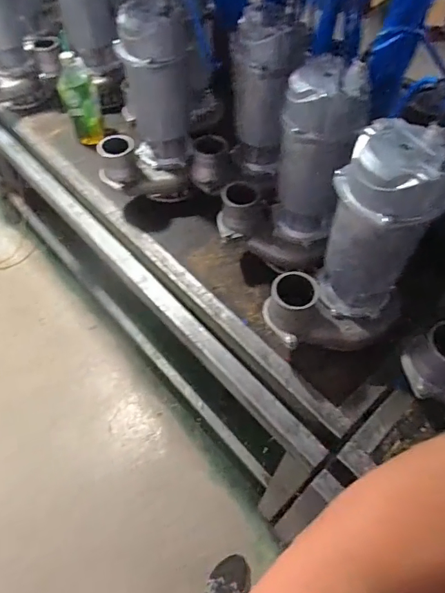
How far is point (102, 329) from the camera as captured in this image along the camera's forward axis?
1.682m

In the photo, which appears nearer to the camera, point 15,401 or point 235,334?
point 235,334

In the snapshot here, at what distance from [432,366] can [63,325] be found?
1.465 metres

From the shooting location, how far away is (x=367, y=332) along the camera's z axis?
68.4cm

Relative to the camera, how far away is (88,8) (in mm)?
1079

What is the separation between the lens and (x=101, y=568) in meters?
1.333

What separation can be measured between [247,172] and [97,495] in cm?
118.2

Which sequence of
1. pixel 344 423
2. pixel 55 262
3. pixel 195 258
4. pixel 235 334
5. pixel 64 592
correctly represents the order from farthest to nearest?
1. pixel 55 262
2. pixel 64 592
3. pixel 195 258
4. pixel 235 334
5. pixel 344 423

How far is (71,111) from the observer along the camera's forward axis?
3.508 ft

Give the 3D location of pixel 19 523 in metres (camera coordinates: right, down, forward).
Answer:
(-0.703, 0.788, 1.417)

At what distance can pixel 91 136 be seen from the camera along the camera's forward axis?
1.151 metres

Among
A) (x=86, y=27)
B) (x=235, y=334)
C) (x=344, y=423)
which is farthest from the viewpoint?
(x=86, y=27)

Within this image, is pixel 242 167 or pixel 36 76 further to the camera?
pixel 36 76

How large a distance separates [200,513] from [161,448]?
0.820 feet

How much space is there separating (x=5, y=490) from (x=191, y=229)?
1.261 metres

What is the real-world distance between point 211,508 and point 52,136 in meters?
1.260

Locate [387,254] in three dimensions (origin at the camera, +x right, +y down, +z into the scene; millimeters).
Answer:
(238, -60, 589)

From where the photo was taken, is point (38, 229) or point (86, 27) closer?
point (86, 27)

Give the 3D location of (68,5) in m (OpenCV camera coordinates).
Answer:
(-0.400, -0.758, 1.065)

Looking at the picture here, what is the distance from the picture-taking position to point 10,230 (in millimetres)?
2045

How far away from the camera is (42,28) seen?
1331 millimetres

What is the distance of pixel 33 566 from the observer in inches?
52.45

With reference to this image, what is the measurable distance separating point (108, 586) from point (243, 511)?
0.498 metres
